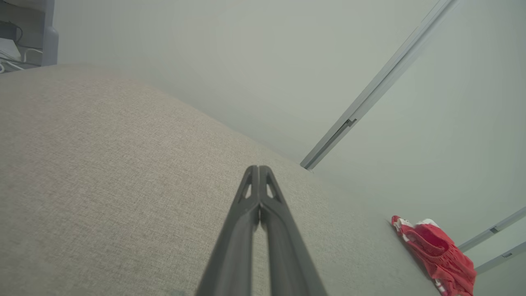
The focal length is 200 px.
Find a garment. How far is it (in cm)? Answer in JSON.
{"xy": [439, 257], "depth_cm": 38.0}
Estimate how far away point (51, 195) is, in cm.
16.0
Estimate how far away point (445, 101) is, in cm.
66.8
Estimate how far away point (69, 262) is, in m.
0.136
